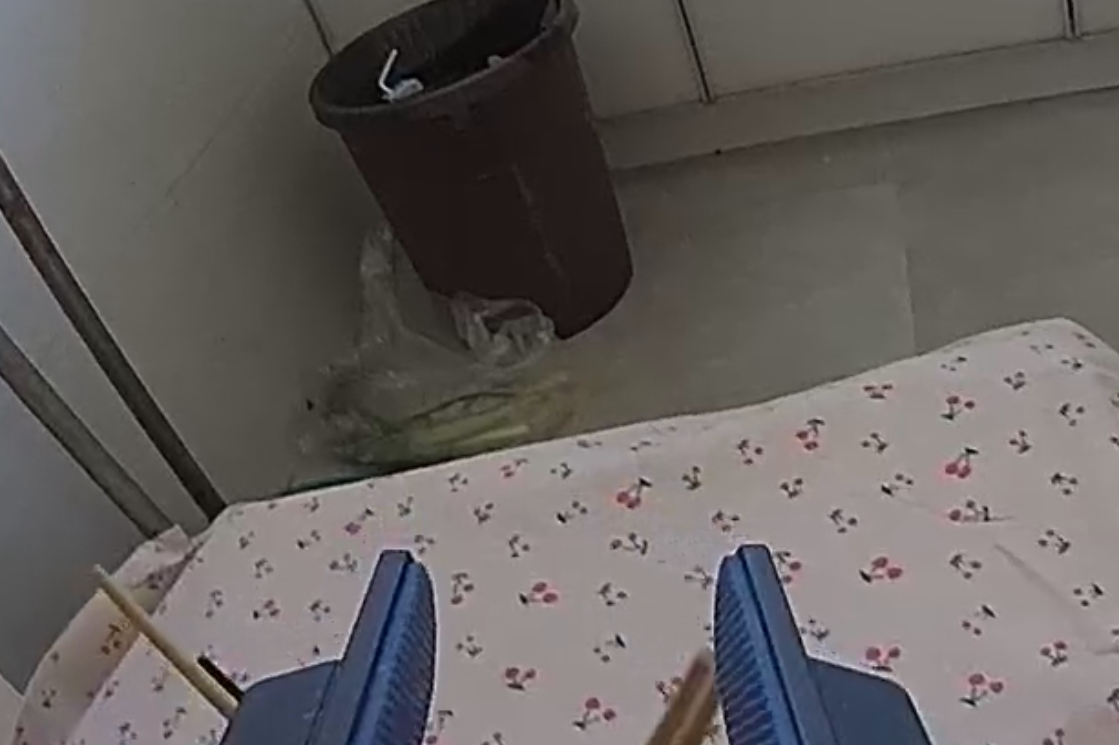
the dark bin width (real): 213 millimetres.
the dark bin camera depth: 980 millimetres.
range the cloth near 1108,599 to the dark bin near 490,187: 688 millimetres.
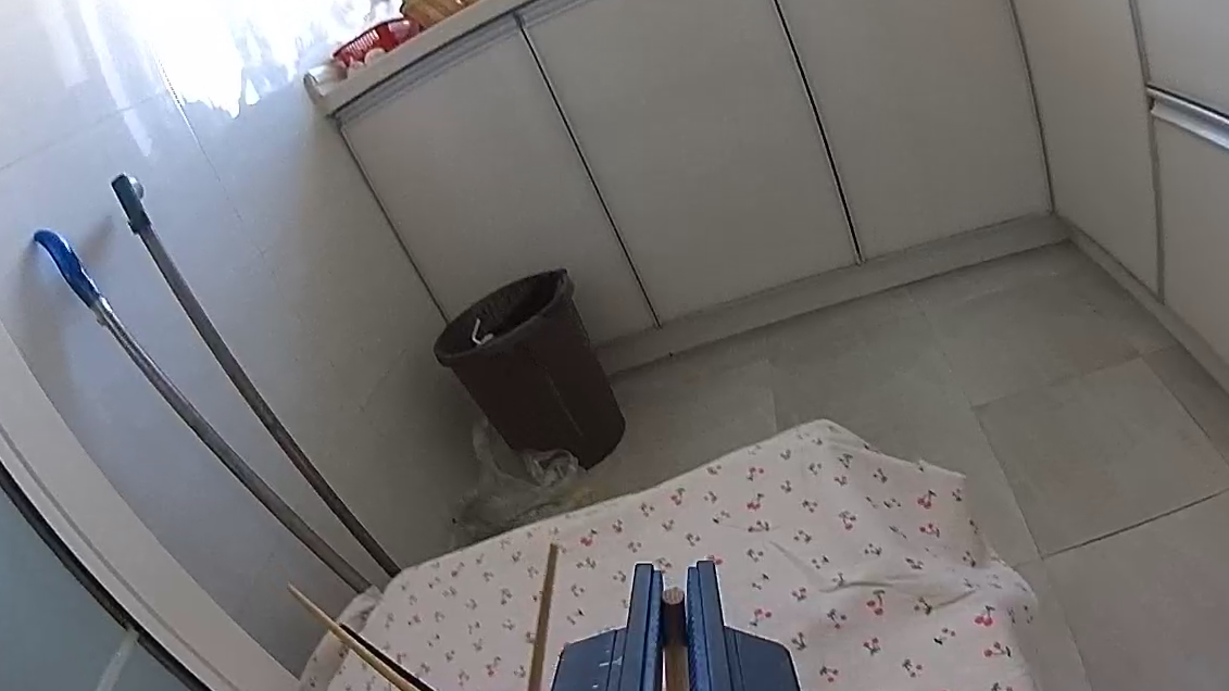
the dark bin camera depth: 1004 millimetres.
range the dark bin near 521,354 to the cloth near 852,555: 684 millimetres.
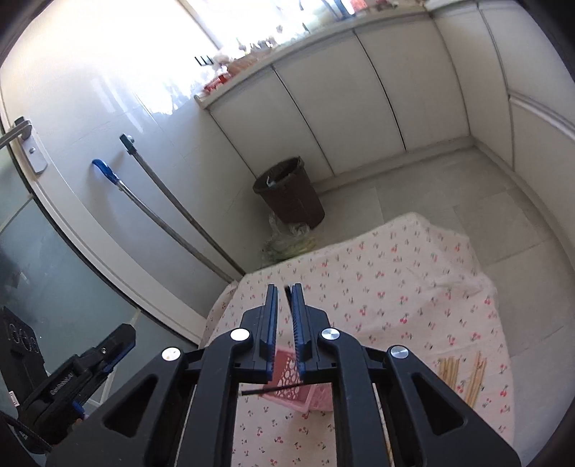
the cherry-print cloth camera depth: 326 millimetres.
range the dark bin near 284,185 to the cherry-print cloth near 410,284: 653 millimetres.
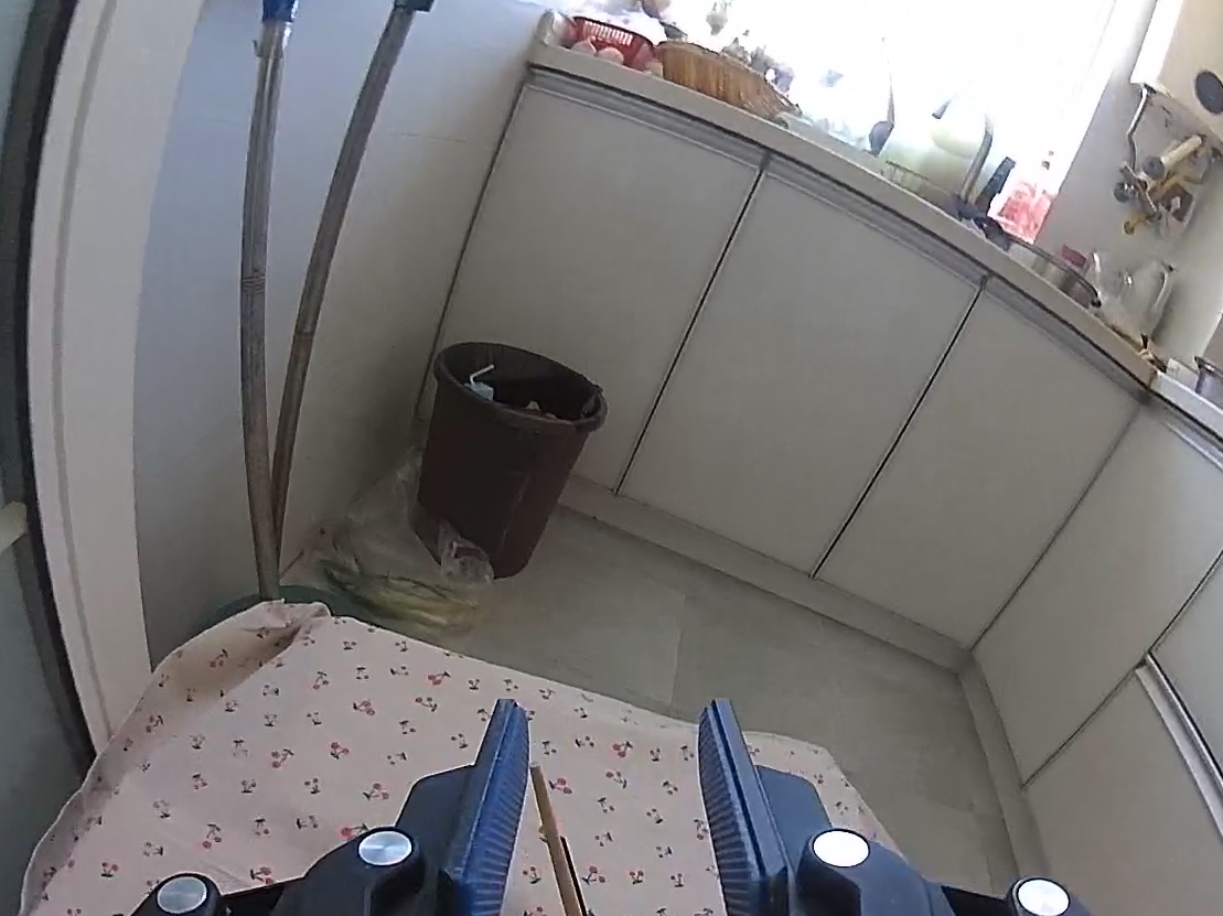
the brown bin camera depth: 907 millimetres.
